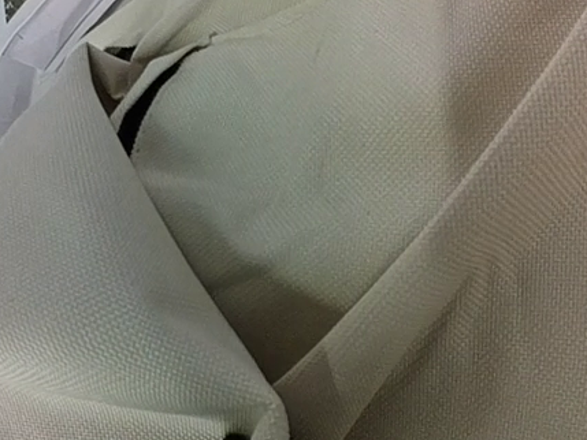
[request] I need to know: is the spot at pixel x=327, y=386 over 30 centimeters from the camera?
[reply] no
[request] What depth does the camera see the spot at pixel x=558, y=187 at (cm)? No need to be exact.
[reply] roughly 11 centimeters
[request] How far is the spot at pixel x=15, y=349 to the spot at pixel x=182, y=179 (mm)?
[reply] roughly 96 millimeters
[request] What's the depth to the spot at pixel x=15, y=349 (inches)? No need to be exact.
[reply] roughly 4 inches
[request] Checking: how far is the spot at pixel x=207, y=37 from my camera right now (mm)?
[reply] roughly 194 millimeters
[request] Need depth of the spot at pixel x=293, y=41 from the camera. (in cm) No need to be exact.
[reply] roughly 17 centimeters
